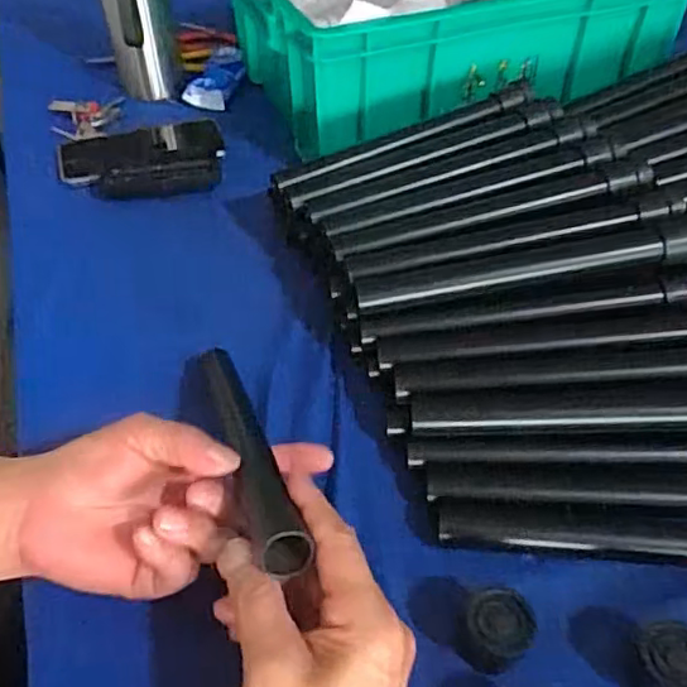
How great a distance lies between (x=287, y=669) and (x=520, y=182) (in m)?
0.398

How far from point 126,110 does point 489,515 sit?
60.2 cm

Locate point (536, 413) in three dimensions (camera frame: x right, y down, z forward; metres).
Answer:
(0.118, 0.043, 0.428)

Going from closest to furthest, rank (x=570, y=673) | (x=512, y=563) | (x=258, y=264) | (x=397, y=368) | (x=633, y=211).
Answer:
(x=570, y=673), (x=512, y=563), (x=397, y=368), (x=633, y=211), (x=258, y=264)

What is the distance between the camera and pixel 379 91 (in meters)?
0.640

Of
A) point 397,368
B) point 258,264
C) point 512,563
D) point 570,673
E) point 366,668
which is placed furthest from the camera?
point 258,264

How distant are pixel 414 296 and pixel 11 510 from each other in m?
0.277

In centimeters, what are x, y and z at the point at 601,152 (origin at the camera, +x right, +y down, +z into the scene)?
(20.5, -15.2, 55.9)

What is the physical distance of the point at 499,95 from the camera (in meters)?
0.620

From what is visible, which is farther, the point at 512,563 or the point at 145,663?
the point at 145,663

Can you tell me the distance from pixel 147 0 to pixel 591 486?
0.652 metres

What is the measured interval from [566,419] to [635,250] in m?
0.140

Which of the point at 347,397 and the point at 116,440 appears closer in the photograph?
the point at 116,440

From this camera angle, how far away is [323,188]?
568 millimetres

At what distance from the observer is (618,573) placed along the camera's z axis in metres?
0.396

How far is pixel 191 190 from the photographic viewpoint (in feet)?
2.175

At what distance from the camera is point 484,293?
0.482 meters

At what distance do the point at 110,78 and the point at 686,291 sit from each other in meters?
0.708

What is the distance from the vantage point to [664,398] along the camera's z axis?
42.8cm

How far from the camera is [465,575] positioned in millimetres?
397

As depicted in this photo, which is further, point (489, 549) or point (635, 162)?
point (635, 162)

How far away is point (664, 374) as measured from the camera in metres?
0.440

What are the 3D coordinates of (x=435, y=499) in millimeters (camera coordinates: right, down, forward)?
(55, 94, 420)
